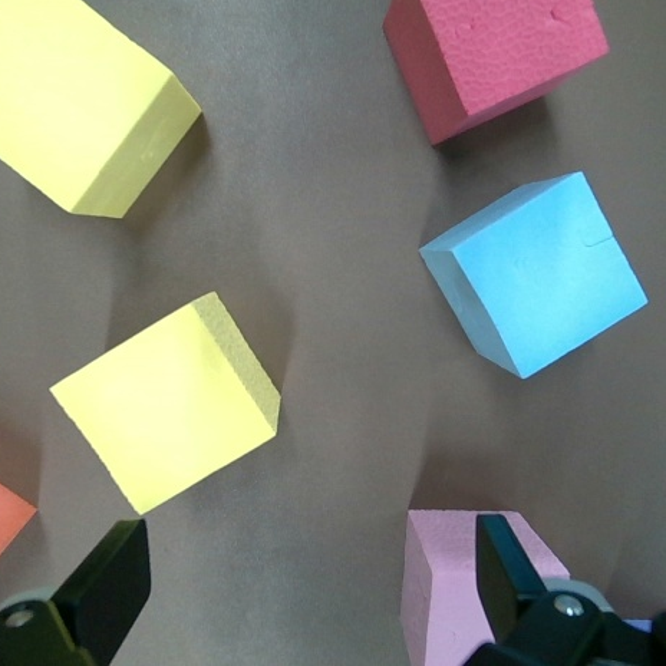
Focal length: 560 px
1. From which side of the photo should a sideways-moving cover start so that the yellow block at x=73, y=105 stays visible longer than the pink block at x=481, y=45, right or left? Format: JSON
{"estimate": "right"}
2. For a vector drawn from the blue block at x=536, y=277 to the yellow block at x=73, y=105 in image coordinates, does its horizontal component point right or left? Format: JSON
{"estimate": "left"}
